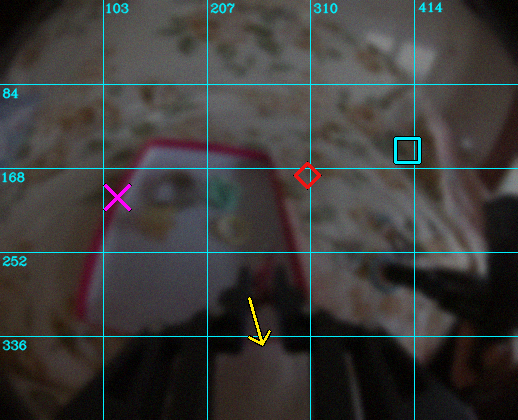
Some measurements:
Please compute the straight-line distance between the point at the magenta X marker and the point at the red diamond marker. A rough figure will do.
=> 31 centimetres
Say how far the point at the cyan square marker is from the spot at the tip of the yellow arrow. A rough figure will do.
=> 80 centimetres
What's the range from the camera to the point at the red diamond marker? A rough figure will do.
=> 36 centimetres
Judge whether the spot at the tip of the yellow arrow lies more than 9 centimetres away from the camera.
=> yes
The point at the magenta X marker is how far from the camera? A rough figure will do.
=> 19 centimetres
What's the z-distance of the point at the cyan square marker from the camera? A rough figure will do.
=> 58 centimetres
